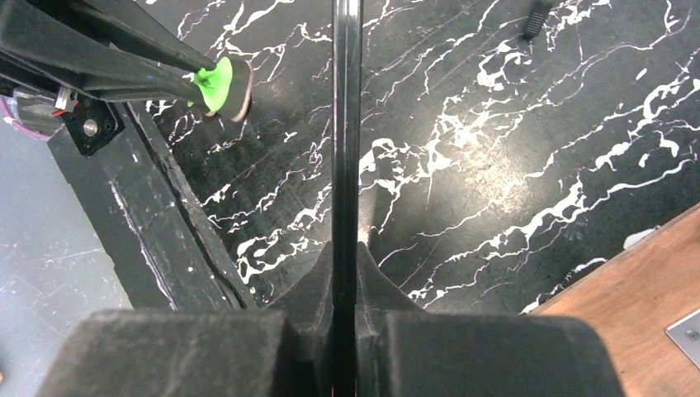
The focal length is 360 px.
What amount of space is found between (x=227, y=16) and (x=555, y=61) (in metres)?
0.33

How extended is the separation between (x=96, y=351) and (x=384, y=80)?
339 millimetres

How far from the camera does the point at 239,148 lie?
0.38 meters

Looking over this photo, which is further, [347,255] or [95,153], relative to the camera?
[95,153]

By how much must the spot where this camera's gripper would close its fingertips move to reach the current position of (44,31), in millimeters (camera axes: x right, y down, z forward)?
(-130, -95, 11)

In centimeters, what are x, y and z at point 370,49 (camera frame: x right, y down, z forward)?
(1.9, -14.7, 34.3)

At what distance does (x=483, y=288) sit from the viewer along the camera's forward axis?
32.4cm

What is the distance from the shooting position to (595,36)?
293 millimetres

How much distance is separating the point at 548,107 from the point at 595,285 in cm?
15.3

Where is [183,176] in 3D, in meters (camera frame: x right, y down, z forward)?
(-0.191, -0.029, 0.408)

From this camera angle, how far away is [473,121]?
1.052 feet

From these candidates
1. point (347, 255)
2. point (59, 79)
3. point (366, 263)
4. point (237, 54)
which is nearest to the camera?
point (347, 255)

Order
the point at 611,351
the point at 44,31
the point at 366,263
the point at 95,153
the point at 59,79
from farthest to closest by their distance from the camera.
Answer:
the point at 95,153, the point at 611,351, the point at 59,79, the point at 44,31, the point at 366,263

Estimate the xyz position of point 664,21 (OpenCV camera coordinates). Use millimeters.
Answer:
(248, -142, 280)

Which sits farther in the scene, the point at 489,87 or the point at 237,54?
the point at 237,54

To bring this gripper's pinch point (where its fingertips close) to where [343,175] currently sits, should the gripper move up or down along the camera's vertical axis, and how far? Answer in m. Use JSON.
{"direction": "up", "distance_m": 0.023}

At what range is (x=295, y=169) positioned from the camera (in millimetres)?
368

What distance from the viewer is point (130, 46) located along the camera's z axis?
0.21 m

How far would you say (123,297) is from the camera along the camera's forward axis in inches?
17.10

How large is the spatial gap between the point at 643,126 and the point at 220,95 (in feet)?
1.06

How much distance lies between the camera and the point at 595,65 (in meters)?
0.29

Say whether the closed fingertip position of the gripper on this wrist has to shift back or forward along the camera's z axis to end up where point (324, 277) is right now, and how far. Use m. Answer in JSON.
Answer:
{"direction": "back", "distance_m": 0.048}

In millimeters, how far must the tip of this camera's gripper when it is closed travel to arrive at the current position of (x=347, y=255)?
57

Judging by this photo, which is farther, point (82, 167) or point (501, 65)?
point (82, 167)

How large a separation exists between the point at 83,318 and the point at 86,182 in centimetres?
17.4

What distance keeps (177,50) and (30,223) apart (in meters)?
0.43

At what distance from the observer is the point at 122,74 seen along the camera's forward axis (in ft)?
0.64
